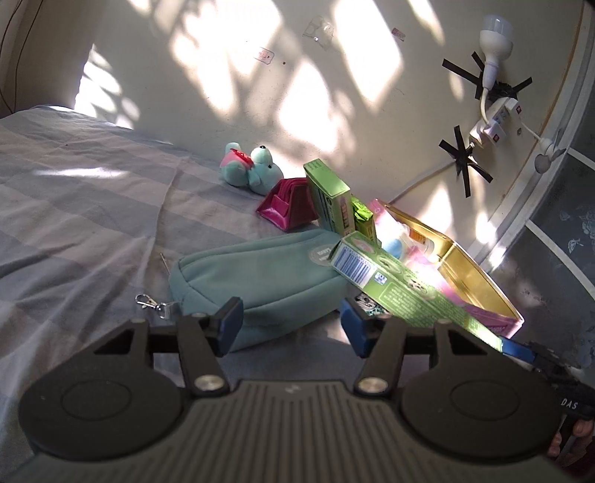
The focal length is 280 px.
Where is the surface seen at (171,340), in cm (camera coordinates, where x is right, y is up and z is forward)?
(-4.2, -3.6, 8.7)

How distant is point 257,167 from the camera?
0.42 meters

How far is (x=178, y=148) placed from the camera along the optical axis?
459 mm

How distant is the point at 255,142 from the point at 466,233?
64.8 centimetres

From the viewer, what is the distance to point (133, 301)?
0.18m

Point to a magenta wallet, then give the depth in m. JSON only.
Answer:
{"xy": [288, 207], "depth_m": 0.365}

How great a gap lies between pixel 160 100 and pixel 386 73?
0.43 meters

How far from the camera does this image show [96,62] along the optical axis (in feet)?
1.13

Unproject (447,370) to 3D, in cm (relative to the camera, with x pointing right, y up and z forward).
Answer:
(4.0, -3.4, 5.7)

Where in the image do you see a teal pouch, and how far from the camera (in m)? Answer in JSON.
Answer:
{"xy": [257, 274], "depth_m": 0.215}

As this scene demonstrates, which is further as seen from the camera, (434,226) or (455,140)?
(434,226)

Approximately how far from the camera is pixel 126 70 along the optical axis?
1.219 feet

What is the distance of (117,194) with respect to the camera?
10.44 inches

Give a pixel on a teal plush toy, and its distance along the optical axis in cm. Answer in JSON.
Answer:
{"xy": [251, 172], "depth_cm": 41.0}

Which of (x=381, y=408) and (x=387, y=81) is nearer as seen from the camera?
(x=381, y=408)

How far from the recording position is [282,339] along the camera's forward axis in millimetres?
223

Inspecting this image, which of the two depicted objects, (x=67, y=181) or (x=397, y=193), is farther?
(x=397, y=193)

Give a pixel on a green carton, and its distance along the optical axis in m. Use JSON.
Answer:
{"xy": [327, 193], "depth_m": 0.322}

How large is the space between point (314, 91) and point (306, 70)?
0.04 meters

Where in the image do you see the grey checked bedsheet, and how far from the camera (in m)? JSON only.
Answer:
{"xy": [74, 207], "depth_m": 0.213}

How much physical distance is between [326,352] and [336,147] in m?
0.41

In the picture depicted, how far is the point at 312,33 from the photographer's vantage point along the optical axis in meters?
0.39
